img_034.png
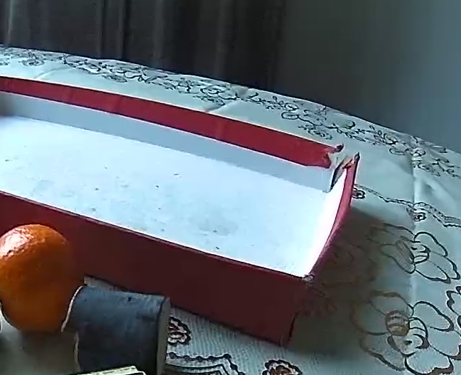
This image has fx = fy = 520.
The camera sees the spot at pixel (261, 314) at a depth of 8.8 inches.
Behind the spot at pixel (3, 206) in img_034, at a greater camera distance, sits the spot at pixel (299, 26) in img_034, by 42.7 inches.
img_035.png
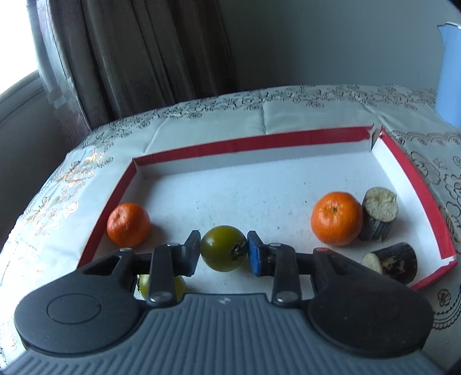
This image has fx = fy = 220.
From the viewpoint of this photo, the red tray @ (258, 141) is 9.5 inches away.
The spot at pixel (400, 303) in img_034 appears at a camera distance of 11.0 inches.
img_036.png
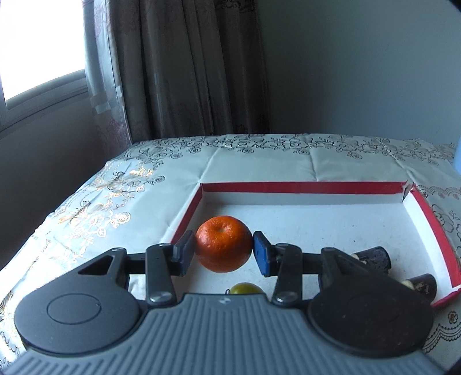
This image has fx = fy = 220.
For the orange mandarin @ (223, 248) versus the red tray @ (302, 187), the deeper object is the red tray.
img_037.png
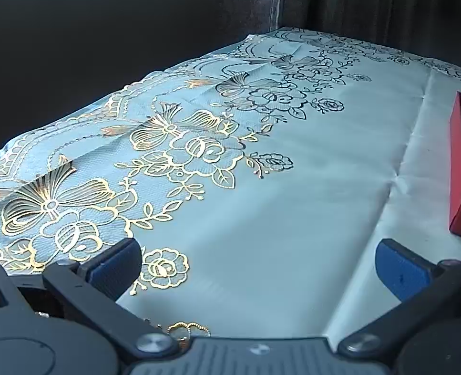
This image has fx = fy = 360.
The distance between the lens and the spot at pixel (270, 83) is 14.7 inches.
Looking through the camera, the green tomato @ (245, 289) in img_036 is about 6.1 inches away.
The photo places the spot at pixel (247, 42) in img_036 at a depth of 38.1 inches.
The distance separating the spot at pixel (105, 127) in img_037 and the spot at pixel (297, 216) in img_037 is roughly 7.1 inches.
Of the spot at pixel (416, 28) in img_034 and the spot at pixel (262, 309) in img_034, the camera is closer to the spot at pixel (262, 309) in img_034.
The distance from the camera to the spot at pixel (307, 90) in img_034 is 53.0 inches.
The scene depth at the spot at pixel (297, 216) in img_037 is 8.1 inches.
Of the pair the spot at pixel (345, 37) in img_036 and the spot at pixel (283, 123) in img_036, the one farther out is the spot at pixel (283, 123) in img_036.
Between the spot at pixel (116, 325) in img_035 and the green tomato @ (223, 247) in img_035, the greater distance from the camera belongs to the green tomato @ (223, 247) in img_035.
